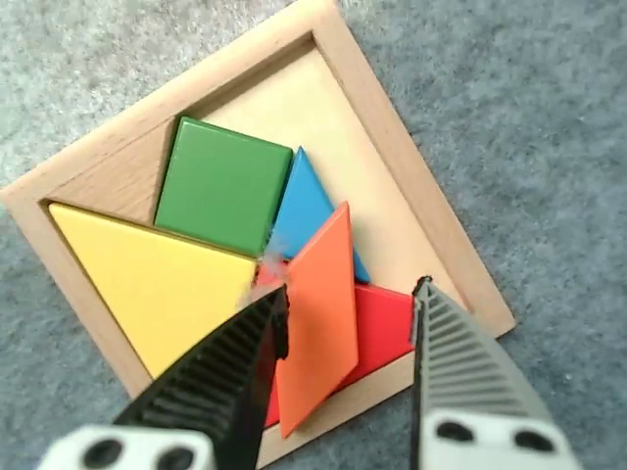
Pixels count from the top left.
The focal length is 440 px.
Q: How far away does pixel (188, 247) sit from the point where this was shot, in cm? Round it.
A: Pixel (188, 247) sits about 14 centimetres away.
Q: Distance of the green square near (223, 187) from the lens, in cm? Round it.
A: Close to 14 centimetres.
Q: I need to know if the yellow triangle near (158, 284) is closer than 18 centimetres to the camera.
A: Yes
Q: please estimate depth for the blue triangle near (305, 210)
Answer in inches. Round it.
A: About 5 inches from the camera.
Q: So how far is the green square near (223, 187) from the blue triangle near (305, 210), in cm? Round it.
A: They're about 3 centimetres apart.
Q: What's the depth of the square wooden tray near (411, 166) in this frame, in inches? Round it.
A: The depth is 5 inches.
